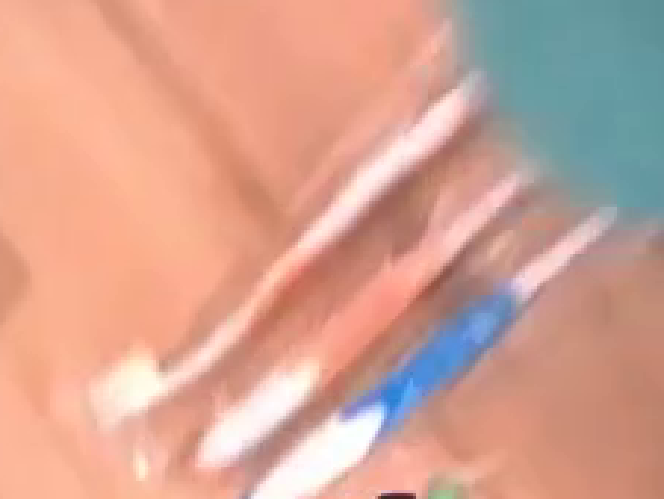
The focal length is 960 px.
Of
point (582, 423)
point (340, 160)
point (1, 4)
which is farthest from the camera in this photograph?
point (1, 4)

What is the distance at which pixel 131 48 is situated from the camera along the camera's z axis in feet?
0.974

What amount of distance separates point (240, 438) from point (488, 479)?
0.080 m

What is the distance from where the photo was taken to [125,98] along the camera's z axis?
0.985 ft

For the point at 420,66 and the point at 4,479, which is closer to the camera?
the point at 420,66

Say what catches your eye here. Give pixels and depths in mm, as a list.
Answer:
- blue toothbrush (388, 397): 253 mm

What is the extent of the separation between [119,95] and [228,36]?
44mm

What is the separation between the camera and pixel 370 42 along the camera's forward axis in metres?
0.251

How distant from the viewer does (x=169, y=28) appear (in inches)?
11.32

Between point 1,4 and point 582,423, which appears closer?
point 582,423

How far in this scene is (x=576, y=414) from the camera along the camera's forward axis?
22.7 cm

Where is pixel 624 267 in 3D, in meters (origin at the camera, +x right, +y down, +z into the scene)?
(0.068, 0.004, 0.217)

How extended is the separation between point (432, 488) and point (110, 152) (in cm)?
14.1

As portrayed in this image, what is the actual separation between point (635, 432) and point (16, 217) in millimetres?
214

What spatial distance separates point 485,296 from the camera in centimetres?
23.6

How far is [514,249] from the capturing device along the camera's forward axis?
23.1 centimetres

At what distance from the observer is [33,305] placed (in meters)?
0.334

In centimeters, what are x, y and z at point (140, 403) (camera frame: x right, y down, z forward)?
(-5.9, 4.9, 31.1)
